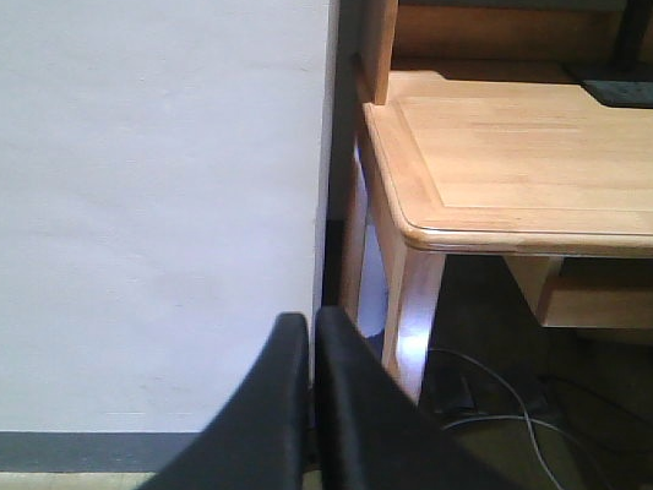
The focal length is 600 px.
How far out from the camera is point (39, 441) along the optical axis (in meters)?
1.091

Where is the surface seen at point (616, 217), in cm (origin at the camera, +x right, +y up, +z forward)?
(26.5, 2.6, 56.4)

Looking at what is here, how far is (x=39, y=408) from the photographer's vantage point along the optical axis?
104.8 cm

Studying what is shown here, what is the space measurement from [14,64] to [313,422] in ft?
2.406

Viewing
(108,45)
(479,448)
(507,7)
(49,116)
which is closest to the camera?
(108,45)

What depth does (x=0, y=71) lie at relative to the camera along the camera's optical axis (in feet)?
2.323

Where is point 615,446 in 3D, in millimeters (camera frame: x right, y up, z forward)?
(593, -412, 1301)

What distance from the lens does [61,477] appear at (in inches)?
44.30

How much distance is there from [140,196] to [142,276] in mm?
139

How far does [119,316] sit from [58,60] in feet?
1.339

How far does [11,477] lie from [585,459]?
3.606 feet

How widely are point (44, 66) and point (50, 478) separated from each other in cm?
77.6

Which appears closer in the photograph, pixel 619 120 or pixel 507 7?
pixel 619 120

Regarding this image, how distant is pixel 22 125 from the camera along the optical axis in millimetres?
750

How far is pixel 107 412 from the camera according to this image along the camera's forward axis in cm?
106.5

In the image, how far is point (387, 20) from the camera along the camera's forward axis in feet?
2.325

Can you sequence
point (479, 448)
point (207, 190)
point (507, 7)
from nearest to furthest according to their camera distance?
point (207, 190)
point (507, 7)
point (479, 448)

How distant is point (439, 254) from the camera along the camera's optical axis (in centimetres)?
56.6

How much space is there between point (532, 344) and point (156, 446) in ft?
3.026

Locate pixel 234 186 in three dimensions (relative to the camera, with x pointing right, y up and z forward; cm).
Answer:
(-12.7, 7.9, 82.2)

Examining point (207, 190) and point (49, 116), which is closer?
point (49, 116)

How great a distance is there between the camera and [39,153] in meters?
0.775

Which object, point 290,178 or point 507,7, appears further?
point 507,7
